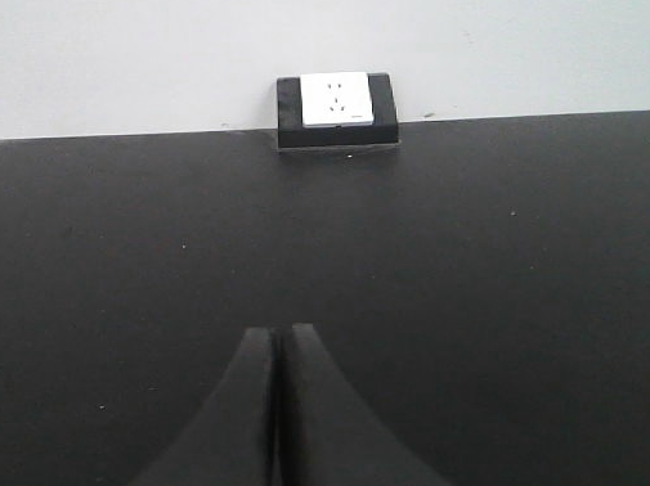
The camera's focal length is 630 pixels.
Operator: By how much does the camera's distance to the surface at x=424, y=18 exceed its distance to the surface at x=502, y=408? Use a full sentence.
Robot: From the camera, the surface at x=424, y=18 is more distant than the surface at x=502, y=408 by 428 millimeters.
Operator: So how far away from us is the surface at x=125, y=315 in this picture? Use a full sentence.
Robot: From where the picture was taken, the surface at x=125, y=315 is about 432 millimeters away.
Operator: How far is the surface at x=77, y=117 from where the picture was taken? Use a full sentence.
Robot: The camera is separated from the surface at x=77, y=117 by 796 millimeters.
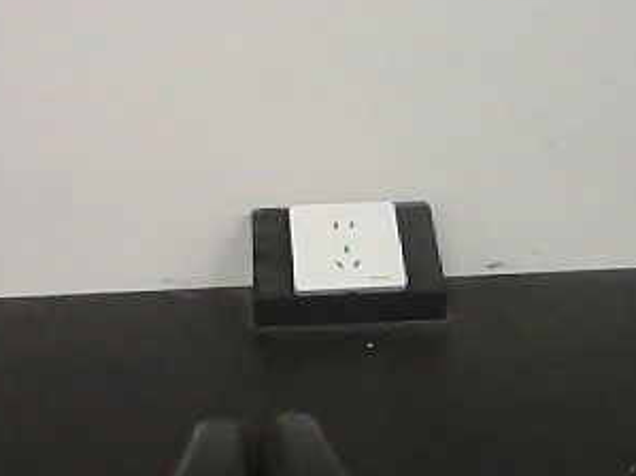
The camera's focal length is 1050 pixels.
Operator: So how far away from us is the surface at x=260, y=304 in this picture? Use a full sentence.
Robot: From where the picture was taken, the surface at x=260, y=304 is about 771 millimeters away.
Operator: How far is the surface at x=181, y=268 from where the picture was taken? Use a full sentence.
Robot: The camera is separated from the surface at x=181, y=268 by 852 millimeters.
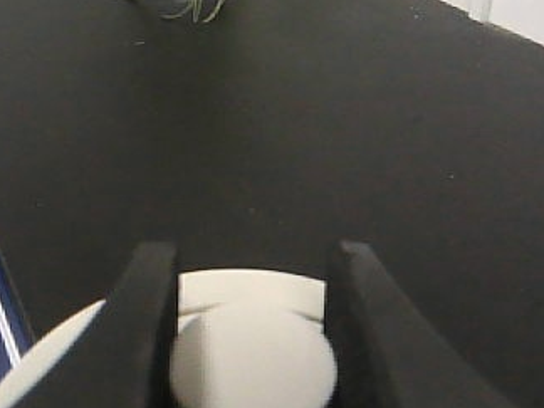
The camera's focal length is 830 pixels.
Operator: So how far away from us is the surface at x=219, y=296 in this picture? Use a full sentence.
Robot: From where the picture was taken, the surface at x=219, y=296 is about 144 millimeters away.
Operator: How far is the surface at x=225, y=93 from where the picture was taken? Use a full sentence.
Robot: The camera is separated from the surface at x=225, y=93 by 885 millimeters.
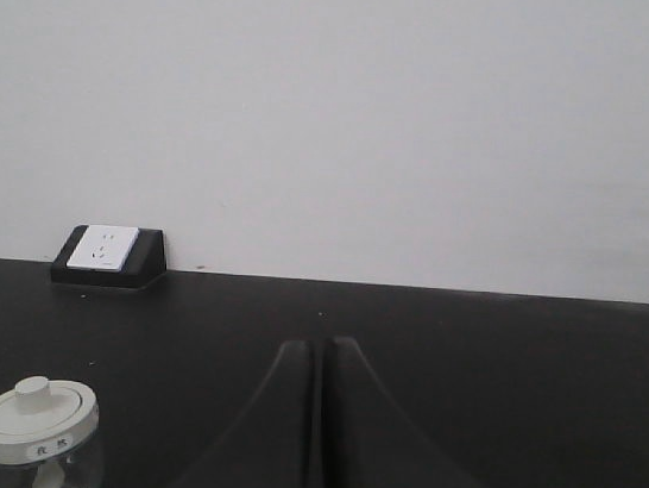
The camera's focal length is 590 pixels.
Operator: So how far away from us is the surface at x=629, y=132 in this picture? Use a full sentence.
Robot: From where the picture was taken, the surface at x=629, y=132 is about 768 millimeters away.
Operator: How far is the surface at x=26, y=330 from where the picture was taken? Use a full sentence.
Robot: The camera is separated from the surface at x=26, y=330 by 726 millimeters.
